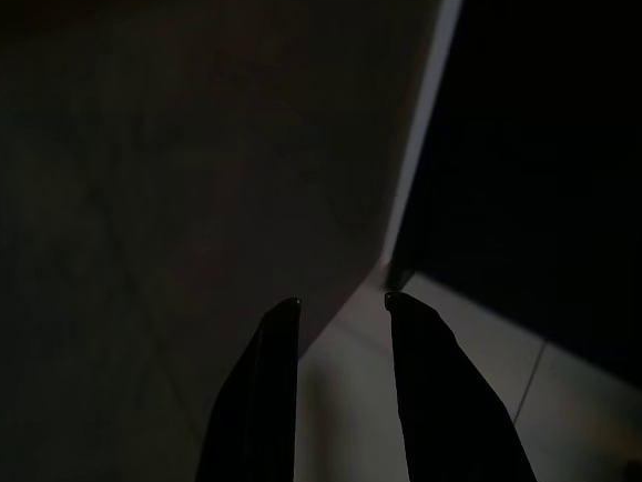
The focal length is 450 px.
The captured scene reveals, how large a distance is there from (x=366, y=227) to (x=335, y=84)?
16.55 inches

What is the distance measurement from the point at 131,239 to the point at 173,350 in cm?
18.0

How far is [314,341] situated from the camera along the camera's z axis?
967 millimetres

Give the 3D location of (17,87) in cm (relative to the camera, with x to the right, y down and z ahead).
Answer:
(-15.5, -7.8, 22.1)

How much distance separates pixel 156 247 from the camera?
376 millimetres

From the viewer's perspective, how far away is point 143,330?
41.7 centimetres

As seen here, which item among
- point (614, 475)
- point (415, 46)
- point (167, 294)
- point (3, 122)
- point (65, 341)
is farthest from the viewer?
point (614, 475)

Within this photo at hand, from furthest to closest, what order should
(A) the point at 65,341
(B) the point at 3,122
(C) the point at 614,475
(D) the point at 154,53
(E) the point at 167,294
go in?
(C) the point at 614,475, (E) the point at 167,294, (A) the point at 65,341, (D) the point at 154,53, (B) the point at 3,122

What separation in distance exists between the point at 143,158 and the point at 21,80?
0.333 ft

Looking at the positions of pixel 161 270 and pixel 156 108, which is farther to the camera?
pixel 161 270

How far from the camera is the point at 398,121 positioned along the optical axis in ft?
2.51

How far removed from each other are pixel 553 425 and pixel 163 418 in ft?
2.54

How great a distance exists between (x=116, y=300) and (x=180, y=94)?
0.18 m

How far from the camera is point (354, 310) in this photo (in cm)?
103.7

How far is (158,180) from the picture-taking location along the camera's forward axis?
13.40 inches

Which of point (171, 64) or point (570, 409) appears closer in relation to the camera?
point (171, 64)

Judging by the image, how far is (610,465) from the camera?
0.86 m

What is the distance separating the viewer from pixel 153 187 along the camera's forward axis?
0.34 meters

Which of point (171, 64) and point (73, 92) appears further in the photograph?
point (171, 64)

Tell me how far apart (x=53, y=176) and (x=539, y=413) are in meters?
0.98

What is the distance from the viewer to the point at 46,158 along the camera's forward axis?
0.25 metres

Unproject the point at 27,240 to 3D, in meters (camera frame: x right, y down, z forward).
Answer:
(-0.183, 0.000, 0.270)

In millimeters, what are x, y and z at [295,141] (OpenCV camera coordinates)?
(-29, -109, 489)
